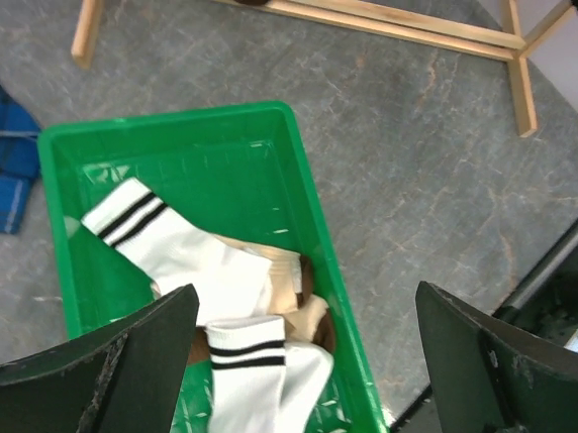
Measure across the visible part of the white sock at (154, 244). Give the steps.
True span ≈ 20.3 cm
Opposite edges: (94, 208), (265, 311)
Apparent span = √((265 - 94)² + (311 - 208)²) = 200 px
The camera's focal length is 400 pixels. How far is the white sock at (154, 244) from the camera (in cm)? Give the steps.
Distance from the camera = focal length × true span / apparent span = 400 × 20.3 / 200 = 40.6 cm
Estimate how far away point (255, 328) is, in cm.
36.7
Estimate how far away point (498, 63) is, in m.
0.616
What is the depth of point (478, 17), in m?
0.635
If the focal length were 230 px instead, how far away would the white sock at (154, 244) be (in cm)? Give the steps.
Distance from the camera = focal length × true span / apparent span = 230 × 20.3 / 200 = 23.3 cm
